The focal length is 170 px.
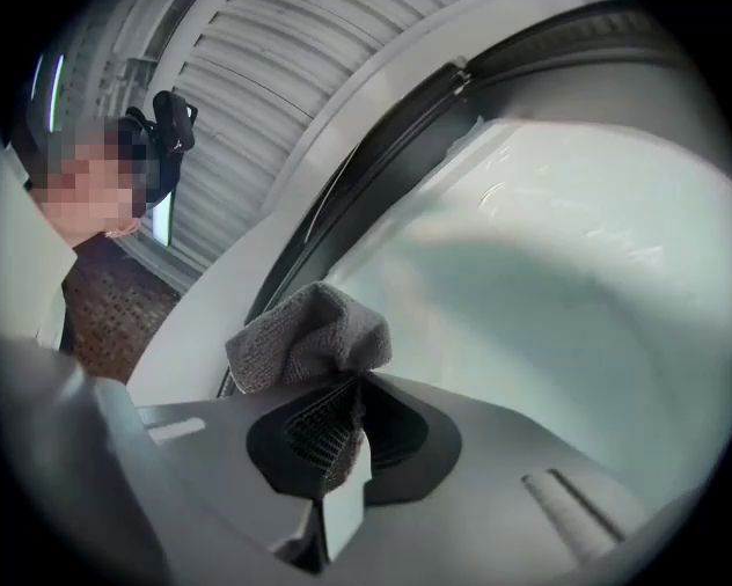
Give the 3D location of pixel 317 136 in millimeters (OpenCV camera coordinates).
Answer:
(-303, -984, 853)

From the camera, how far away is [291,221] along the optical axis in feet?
3.866

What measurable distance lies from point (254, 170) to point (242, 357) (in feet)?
5.471

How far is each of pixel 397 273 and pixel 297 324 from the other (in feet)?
0.404

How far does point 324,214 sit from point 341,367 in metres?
0.273

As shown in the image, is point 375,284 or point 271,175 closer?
point 375,284

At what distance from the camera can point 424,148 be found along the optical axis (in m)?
0.218

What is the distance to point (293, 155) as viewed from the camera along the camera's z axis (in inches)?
37.45

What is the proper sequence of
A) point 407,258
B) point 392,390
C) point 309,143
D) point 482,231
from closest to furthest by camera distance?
point 392,390
point 482,231
point 407,258
point 309,143

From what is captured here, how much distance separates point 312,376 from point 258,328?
4.5 cm

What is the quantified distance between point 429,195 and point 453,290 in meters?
0.164

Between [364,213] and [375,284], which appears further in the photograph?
[364,213]

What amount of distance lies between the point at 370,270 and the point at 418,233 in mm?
85

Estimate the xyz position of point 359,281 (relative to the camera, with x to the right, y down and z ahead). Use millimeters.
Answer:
(-9, -16, 254)

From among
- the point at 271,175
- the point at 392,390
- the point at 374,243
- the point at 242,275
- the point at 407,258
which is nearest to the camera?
the point at 392,390

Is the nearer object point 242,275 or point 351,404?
point 351,404

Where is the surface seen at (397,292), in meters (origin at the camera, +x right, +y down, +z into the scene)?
(0.032, -0.001, 0.174)

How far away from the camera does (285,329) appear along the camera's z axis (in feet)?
0.328

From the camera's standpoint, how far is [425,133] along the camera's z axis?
201 mm

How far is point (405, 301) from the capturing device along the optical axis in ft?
0.523

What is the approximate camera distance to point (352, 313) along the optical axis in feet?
0.334

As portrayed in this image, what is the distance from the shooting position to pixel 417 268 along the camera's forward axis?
0.548ft

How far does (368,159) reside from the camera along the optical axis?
0.762ft
